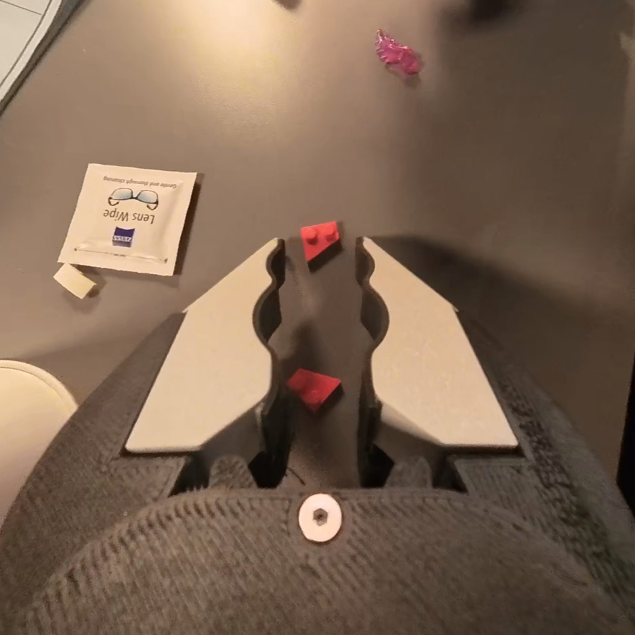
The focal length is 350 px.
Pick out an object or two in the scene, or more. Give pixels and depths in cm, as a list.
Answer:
- small red wedge plate (321, 240): 15.0 cm
- counter (495, 155): 15.1 cm

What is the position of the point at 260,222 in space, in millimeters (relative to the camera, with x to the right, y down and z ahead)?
(-26, -44, 156)

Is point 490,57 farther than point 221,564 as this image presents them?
Yes

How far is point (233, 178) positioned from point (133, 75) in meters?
0.082

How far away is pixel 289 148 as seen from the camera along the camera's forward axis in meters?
0.159

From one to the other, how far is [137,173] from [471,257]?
15.8 centimetres

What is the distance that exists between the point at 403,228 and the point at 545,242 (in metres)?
0.061

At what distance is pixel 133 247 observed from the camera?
6.14 inches

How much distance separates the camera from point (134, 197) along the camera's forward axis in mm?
159

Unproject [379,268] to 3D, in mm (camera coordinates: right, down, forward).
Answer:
(20, -17, 113)

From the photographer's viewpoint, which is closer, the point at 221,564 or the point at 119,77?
the point at 221,564

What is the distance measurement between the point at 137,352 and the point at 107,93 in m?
0.163

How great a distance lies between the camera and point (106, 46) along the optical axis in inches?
6.82

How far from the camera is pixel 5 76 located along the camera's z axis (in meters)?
0.172

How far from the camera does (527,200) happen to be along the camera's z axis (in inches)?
5.83

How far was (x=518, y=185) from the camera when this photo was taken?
0.149m

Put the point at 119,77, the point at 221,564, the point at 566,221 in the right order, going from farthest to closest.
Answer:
the point at 119,77, the point at 566,221, the point at 221,564

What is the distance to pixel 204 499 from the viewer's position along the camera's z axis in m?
0.056
